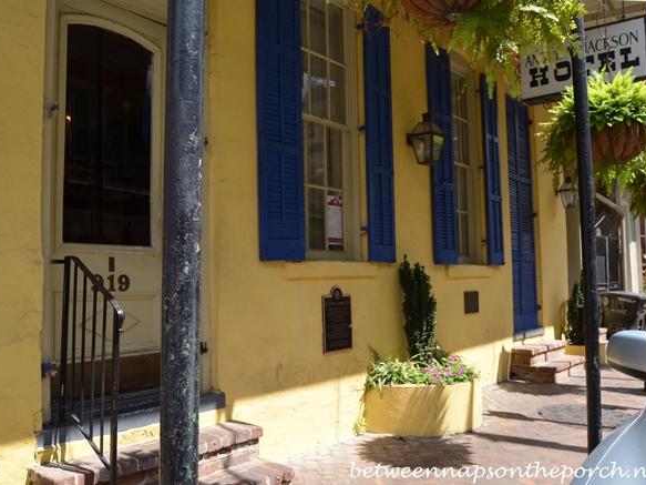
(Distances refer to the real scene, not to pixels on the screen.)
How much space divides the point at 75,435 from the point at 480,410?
3.85m

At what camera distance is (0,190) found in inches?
123

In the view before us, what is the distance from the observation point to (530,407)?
6544 mm

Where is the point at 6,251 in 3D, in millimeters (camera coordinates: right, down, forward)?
(-1675, 47, 3144)

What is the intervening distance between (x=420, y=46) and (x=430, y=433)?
4268 mm

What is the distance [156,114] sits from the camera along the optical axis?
4.36 metres

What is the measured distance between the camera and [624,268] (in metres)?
14.6

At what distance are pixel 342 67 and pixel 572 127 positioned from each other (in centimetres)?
227

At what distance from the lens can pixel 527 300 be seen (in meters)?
9.17

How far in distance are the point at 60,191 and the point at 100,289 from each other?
966mm

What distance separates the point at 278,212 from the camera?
4.81 metres

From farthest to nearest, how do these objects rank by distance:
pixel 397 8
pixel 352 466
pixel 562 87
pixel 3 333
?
pixel 562 87 → pixel 352 466 → pixel 397 8 → pixel 3 333

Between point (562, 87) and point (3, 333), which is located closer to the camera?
point (3, 333)

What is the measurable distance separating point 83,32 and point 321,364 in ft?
10.5

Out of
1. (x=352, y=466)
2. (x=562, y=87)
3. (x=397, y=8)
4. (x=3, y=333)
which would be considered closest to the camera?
(x=3, y=333)

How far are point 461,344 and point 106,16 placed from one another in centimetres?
516

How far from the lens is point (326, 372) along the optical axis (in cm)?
523

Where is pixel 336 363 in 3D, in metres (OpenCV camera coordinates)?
(0.12, 1.09, 5.35)

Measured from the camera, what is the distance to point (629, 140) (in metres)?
4.41

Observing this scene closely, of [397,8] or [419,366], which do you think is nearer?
[397,8]

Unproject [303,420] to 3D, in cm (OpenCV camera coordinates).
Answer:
(-17, 149, 497)

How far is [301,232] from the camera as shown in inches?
195

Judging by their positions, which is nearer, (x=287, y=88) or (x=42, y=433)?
(x=42, y=433)
